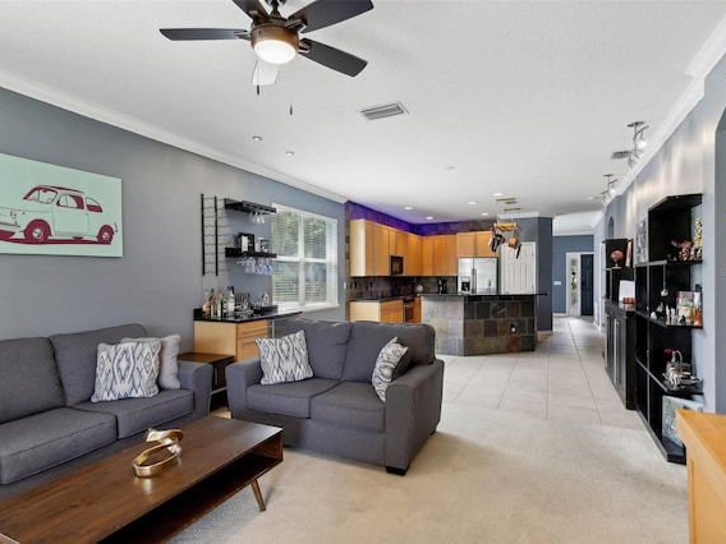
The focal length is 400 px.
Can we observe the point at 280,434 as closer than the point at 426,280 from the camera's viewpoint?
Yes

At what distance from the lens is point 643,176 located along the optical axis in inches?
195

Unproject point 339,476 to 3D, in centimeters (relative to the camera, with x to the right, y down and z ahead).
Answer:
(-16, 135, 264)

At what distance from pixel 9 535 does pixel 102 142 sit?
303 centimetres

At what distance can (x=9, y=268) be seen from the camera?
9.19ft

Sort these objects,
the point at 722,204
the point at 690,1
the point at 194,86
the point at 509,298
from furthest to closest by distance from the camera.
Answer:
the point at 509,298
the point at 194,86
the point at 722,204
the point at 690,1

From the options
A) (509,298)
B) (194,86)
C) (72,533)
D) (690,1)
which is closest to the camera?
(72,533)

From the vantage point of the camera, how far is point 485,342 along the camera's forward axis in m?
6.65

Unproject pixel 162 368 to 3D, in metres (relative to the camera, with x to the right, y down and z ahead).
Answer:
(-1.56, 0.75, 3.11)

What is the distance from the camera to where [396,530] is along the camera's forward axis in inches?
82.4

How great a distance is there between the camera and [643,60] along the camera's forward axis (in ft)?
8.64

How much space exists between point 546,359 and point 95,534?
20.3 ft

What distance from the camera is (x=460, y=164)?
197 inches

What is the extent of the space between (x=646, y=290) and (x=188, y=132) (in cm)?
459

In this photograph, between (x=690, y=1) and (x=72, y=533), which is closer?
(x=72, y=533)

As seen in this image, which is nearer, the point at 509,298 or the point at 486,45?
the point at 486,45

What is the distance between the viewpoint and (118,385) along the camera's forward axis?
287 cm

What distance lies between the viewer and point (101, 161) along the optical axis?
3.40m

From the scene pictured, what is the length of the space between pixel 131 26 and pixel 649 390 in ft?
15.0

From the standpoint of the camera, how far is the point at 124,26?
87.1 inches

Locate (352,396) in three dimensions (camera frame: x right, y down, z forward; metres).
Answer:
(-0.08, 0.89, 2.86)

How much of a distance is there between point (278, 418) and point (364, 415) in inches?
29.3

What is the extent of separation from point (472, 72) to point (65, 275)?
341 centimetres
